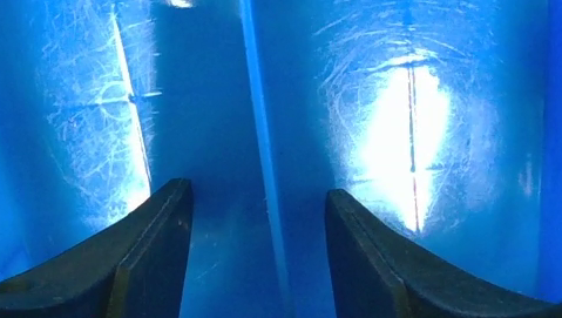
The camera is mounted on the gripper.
please estimate depth for the surface at column 67, row 44
I need it in centimetres. Return JSON. -> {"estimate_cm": 14.1}
Determine whether the surface at column 85, row 265 is located at a distance greater than 5 cm from the camera. Return JSON. -> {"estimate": true}
Give an estimate of the distance between the surface at column 85, row 265 and the surface at column 67, row 44. I need it in centimetres. Return JSON. -> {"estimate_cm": 8.1}
which of the surface at column 354, row 36 and the surface at column 63, row 281 does the camera see from farther away
Return JSON. -> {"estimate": "surface at column 354, row 36"}
How far away from the viewer does the surface at column 383, row 208 sit, in centimetres? Return JSON. -> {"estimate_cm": 15.9}
Determine the distance from the surface at column 117, row 110 to the surface at column 383, row 208. I need it in centimetres. Return JSON. -> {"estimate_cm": 8.6}
